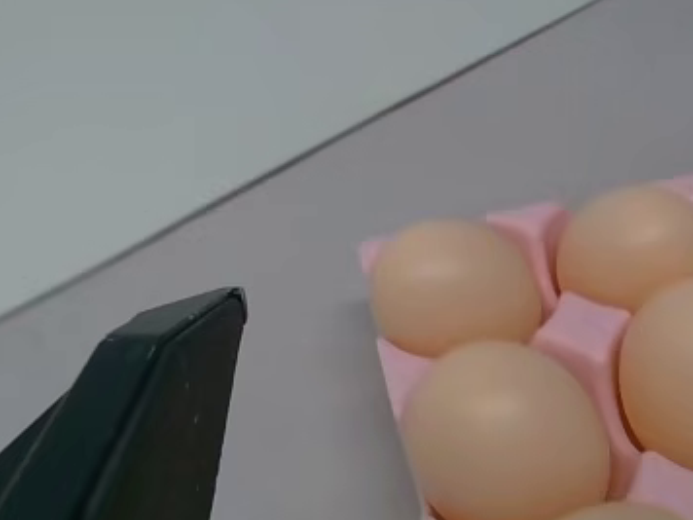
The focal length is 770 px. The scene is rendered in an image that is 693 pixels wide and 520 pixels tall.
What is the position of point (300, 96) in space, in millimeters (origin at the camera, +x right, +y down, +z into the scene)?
(-18, -65, 310)

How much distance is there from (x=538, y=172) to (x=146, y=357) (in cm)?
21.0

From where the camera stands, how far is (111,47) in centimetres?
35.1

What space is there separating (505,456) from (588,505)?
0.062 ft

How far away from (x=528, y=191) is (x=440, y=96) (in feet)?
0.226

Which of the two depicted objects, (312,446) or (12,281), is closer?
(312,446)

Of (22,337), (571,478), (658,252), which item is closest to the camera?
(571,478)

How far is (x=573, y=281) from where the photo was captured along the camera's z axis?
7.00 inches

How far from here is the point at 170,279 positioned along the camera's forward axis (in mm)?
236

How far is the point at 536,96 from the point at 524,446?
0.192 meters

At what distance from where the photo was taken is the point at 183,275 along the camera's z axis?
23.7 centimetres

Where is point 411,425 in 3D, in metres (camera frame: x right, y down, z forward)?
(0.013, 0.032, 0.146)

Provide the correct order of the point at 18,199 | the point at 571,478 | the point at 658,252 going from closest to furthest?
the point at 571,478, the point at 658,252, the point at 18,199

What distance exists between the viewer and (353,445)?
18.6 centimetres

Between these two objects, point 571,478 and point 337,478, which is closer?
point 571,478

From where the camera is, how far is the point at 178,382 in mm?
79

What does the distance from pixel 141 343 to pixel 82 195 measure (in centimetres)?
20.7

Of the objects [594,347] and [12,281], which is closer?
[594,347]

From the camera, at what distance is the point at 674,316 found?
0.150 metres

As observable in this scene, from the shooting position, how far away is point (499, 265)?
178 mm

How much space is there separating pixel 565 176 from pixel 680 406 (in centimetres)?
13.1

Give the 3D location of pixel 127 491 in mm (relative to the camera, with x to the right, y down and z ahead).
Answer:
(-19, 20, 67)

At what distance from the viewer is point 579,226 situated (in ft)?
0.594
